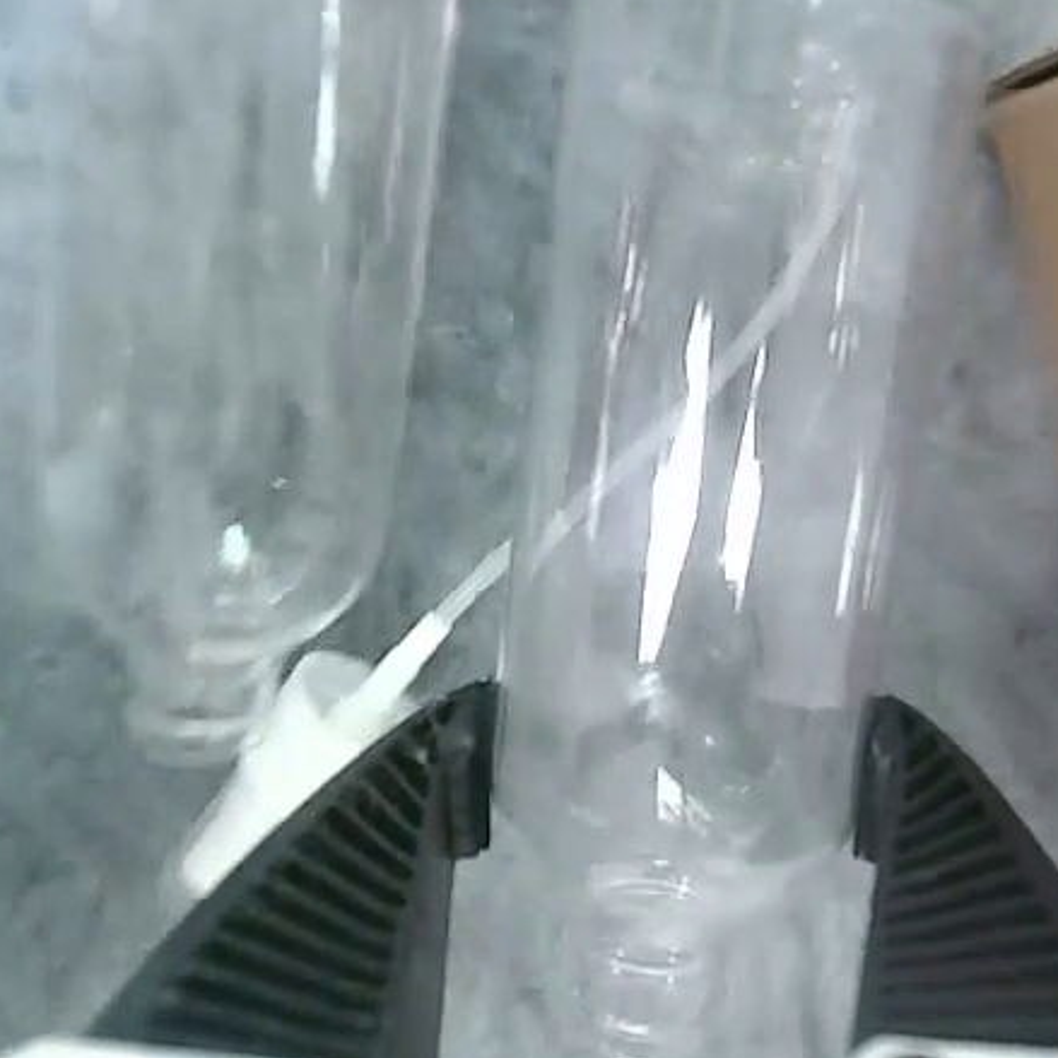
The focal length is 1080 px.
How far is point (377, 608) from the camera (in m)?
0.16
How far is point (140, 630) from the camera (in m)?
0.16
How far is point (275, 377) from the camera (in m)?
0.15
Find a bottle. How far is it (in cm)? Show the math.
Position in the image: (251, 116)
Endpoints: (46, 351), (407, 374)
Size in pixels = √((407 - 46)² + (374 - 351)²) = 362 px
Physical size ≈ 4.9 cm
Distance from the camera = focal length × physical size / size in pixels = 1080 × 4.9 / 362 = 14.6 cm
